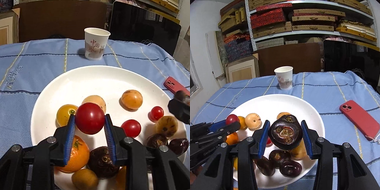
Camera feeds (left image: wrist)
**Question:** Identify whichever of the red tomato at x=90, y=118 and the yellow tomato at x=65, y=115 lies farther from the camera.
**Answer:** yellow tomato

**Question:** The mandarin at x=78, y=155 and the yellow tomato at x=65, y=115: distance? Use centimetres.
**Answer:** 5.6

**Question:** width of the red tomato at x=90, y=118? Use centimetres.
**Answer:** 2.9

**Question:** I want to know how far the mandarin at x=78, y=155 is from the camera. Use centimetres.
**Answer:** 10.8

